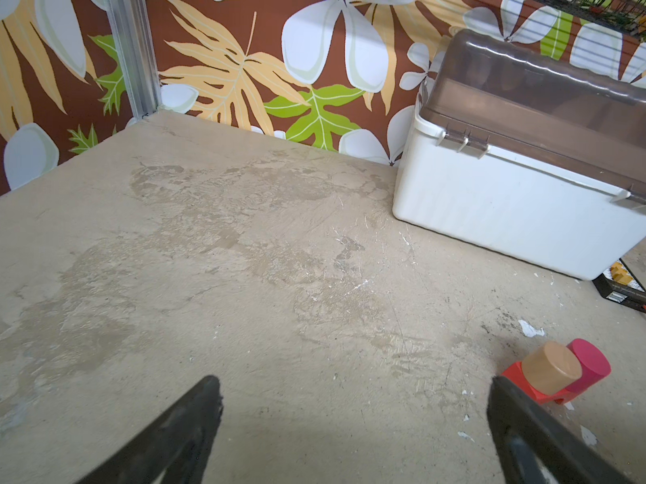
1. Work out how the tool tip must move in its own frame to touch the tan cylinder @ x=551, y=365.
right 15.1 cm / down 8.5 cm / forward 8.1 cm
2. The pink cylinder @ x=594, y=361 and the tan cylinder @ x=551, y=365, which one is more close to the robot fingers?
tan cylinder
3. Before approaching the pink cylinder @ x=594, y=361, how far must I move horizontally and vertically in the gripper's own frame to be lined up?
right 19.3 cm / down 9.1 cm
